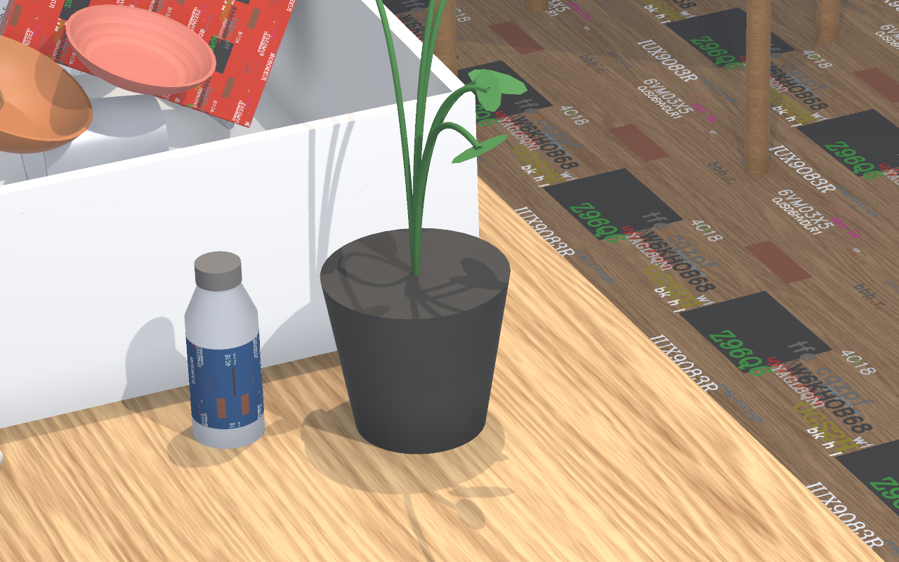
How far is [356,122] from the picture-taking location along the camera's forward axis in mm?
2359

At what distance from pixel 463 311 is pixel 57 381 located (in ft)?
0.96

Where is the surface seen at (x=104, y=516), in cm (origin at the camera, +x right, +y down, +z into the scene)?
(-21.8, 14.9, 225.6)

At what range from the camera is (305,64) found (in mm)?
2679

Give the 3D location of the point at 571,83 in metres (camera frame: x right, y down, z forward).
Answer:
(0.150, -0.244, 4.405)

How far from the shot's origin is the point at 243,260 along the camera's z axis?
2372mm

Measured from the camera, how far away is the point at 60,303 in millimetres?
2331

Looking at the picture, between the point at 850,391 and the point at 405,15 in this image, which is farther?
the point at 405,15

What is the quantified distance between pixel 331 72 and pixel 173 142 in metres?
0.16

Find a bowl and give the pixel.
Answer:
(140,49)

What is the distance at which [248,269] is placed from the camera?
7.797 feet

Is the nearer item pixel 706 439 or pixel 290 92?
pixel 706 439

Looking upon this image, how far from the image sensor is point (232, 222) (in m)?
2.35

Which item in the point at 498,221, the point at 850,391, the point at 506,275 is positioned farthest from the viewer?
the point at 850,391

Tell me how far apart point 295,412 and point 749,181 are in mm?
1863

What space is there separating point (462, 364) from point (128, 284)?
23.5 cm

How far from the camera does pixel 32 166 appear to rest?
8.699 feet

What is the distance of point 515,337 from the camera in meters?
2.44
